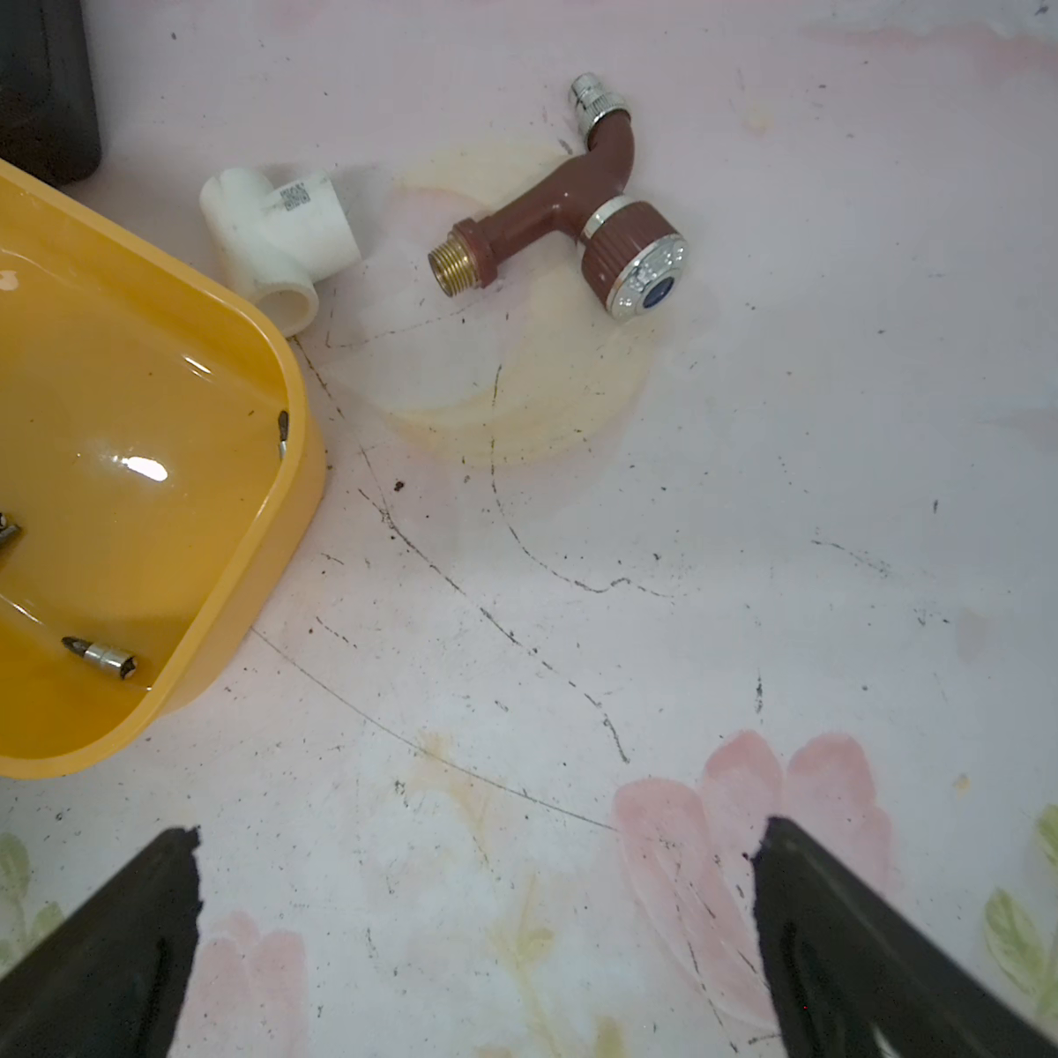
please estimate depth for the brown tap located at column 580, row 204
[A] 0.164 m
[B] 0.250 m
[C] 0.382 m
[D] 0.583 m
B
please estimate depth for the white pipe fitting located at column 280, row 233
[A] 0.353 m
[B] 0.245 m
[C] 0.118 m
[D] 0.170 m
B
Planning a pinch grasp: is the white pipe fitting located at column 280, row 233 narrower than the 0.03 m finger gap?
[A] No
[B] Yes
A
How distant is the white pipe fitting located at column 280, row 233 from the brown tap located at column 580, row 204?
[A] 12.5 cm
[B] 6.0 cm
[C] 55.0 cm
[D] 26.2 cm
A
